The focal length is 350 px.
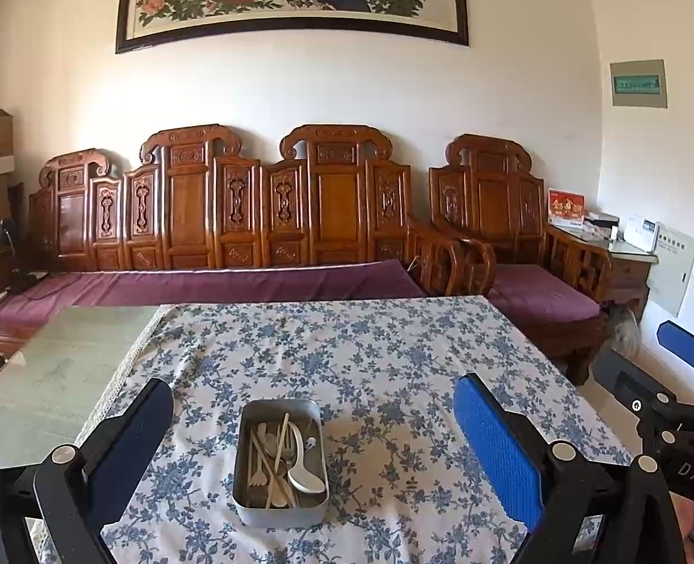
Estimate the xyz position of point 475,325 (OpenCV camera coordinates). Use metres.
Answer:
(0.350, 0.116, 0.902)

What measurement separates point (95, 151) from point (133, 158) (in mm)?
231

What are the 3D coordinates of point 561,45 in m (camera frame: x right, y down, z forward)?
(1.362, -1.430, 1.468)

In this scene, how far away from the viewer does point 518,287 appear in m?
1.36

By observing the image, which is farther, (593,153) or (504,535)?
(593,153)

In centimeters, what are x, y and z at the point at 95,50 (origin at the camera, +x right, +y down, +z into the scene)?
(-130.4, -125.5, 118.3)

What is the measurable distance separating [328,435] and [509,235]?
5.102 ft

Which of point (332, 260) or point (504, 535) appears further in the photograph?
point (332, 260)

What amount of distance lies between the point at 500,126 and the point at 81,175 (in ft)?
7.41

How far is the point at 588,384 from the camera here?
4.330 feet

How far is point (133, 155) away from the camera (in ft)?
4.75

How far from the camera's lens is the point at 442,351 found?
78.0 cm

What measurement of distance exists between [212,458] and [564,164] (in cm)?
221.7

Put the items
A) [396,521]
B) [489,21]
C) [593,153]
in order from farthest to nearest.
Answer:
[593,153] > [489,21] > [396,521]

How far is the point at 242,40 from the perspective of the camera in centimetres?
133.2

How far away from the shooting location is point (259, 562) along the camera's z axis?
315 millimetres

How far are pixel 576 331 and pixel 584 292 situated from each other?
11.75 inches

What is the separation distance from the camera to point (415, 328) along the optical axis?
880 mm

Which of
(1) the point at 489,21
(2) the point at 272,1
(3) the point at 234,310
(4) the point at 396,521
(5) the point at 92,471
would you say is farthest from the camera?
(1) the point at 489,21

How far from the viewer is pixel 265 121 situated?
150.0 centimetres

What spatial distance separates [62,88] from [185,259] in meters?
1.28

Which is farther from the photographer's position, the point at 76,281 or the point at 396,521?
the point at 76,281

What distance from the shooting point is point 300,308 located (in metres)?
0.95
